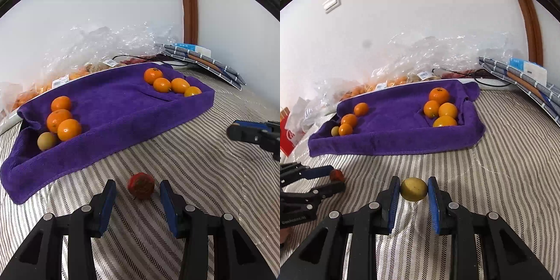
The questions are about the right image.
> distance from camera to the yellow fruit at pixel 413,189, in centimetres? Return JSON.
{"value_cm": 10.6}
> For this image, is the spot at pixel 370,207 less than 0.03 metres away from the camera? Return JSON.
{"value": false}
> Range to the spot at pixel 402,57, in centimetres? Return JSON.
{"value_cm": 42.3}
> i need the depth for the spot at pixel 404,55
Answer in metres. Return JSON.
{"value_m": 0.420}
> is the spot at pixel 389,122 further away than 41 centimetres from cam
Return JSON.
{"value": false}
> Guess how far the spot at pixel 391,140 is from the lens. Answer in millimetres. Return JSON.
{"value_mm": 183}
